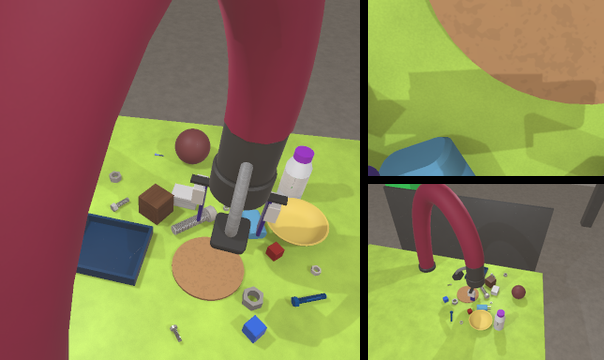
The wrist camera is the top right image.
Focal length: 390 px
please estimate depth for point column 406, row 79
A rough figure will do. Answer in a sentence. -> The depth at point column 406, row 79 is 143 millimeters.
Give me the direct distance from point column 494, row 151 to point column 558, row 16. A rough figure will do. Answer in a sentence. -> The distance from point column 494, row 151 to point column 558, row 16 is 64 millimeters.
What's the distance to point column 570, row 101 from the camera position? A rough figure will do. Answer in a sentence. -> The z-distance from the camera to point column 570, row 101 is 137 millimeters.
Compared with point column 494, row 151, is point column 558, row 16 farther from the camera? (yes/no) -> No.
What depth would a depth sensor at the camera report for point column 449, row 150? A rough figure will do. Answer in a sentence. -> The distance from the camera to point column 449, row 150 is 146 millimeters.
